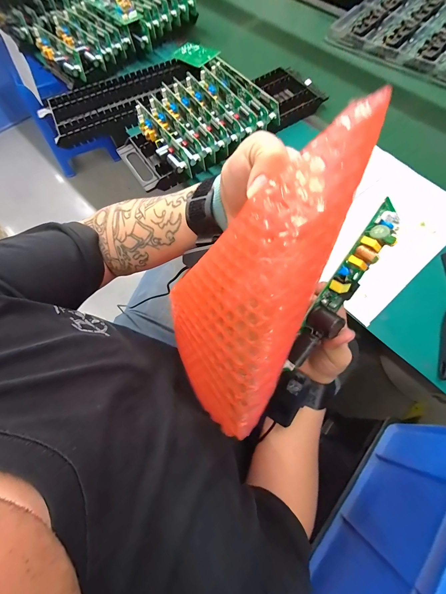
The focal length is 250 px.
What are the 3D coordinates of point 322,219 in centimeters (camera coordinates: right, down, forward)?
(5.3, -4.1, 13.3)

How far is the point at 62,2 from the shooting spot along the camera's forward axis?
2.171ft

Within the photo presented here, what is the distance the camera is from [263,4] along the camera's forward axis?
3.116ft

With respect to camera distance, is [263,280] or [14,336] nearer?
[263,280]

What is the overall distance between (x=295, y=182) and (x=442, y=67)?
0.86 meters

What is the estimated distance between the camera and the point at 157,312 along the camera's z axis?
0.57 m

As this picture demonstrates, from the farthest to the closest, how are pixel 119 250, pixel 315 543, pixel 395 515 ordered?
pixel 315 543, pixel 395 515, pixel 119 250

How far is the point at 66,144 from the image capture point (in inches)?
22.27

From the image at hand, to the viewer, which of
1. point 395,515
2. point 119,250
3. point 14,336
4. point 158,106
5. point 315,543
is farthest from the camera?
point 158,106

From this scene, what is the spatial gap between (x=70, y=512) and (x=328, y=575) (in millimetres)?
458

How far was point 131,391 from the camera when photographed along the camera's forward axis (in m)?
0.23

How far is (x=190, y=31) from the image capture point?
0.71 metres

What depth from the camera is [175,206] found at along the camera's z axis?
26.8 centimetres

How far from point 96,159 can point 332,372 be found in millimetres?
1759

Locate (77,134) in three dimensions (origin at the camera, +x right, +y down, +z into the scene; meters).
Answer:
(-0.320, -0.358, 0.553)

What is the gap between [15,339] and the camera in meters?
0.19

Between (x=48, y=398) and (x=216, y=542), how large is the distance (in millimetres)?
153

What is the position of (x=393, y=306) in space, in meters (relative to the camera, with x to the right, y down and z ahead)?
(0.277, 0.015, 0.410)

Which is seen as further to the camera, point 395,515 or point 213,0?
point 213,0

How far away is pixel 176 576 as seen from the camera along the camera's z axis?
0.485ft

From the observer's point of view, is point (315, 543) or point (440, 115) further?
point (440, 115)

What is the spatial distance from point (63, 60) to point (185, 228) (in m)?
0.67

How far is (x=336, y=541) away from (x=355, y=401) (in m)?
0.57
